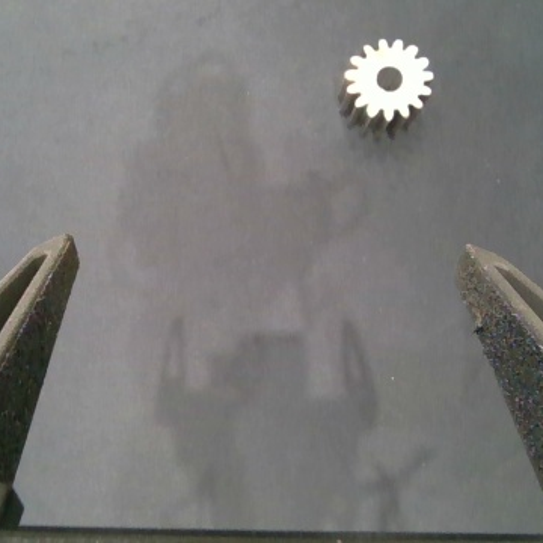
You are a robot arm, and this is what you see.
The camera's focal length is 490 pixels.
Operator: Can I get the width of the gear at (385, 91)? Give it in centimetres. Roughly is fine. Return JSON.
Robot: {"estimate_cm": 5}
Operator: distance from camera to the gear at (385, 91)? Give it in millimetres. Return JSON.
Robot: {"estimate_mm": 306}
